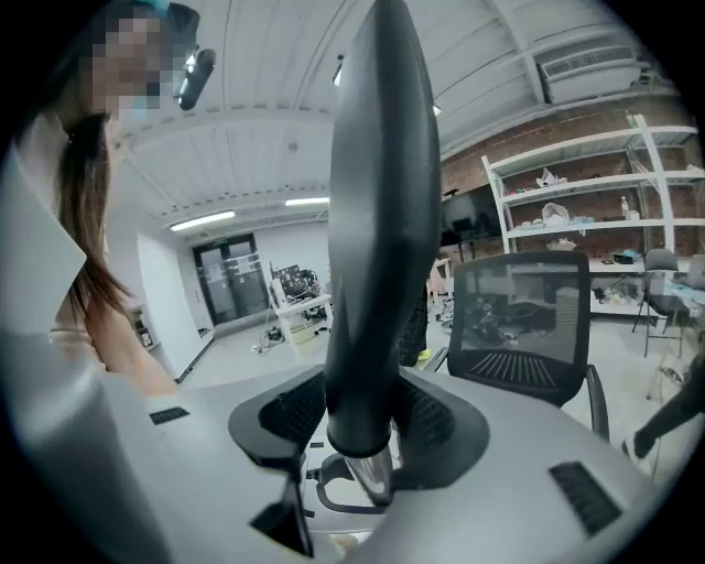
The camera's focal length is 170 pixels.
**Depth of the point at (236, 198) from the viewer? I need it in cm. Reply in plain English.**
Seen from the camera, the point at (236, 198) lies at a depth of 290.8 centimetres.

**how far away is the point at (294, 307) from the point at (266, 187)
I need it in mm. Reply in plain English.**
distance from the point at (266, 187) to the point at (294, 307) is roughly 2890 millimetres

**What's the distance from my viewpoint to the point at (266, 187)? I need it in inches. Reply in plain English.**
The point at (266, 187) appears at a camera distance of 116.3 inches.

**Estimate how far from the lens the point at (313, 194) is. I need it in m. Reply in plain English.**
From the lens, the point at (313, 194) is about 3.673 metres away.

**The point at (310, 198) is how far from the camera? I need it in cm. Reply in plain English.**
The point at (310, 198) sits 337.3 centimetres from the camera.

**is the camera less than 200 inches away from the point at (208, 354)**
yep

